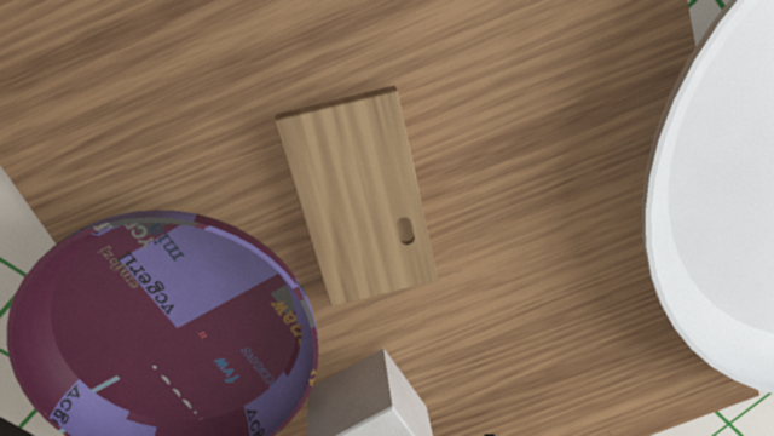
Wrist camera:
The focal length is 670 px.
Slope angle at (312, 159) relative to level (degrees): 0
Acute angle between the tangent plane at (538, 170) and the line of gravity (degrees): 90
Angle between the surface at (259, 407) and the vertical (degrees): 35
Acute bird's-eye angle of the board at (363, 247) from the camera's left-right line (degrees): 78
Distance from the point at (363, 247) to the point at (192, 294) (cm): 8
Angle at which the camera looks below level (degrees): 65
